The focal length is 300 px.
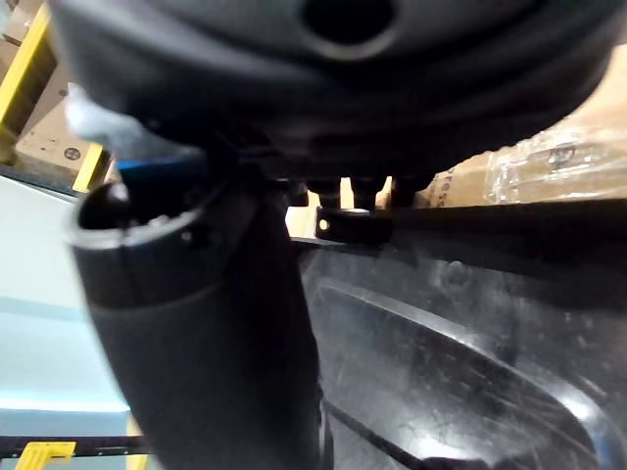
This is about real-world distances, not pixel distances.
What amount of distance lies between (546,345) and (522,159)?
2.66 inches

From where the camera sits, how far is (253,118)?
0.05 metres

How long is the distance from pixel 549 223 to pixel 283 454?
115 millimetres

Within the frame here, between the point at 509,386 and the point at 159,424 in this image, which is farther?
the point at 509,386

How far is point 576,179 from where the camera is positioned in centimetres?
9.9

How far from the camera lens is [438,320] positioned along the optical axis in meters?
0.13

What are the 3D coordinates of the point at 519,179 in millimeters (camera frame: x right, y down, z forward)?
(74, -23, 111)

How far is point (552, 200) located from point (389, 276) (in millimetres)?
75

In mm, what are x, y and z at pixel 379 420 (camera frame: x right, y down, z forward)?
(26, 80, 132)

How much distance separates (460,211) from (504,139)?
2.59 inches

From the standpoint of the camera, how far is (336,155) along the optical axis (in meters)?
0.06

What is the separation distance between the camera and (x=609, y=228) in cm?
9.7

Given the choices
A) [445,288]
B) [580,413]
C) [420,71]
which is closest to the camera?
[420,71]

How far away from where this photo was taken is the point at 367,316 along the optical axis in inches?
6.07

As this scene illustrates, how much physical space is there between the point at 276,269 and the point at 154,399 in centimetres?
3.4

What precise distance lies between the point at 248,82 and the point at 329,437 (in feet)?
0.33

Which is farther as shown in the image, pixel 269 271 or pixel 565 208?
pixel 565 208

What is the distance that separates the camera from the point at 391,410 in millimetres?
129

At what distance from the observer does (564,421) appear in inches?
3.63

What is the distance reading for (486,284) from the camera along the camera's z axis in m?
0.12

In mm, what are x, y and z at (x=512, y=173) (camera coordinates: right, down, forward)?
(73, -25, 114)

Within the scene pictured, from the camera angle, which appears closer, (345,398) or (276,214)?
(276,214)

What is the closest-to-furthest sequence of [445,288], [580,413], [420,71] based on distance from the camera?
[420,71]
[580,413]
[445,288]
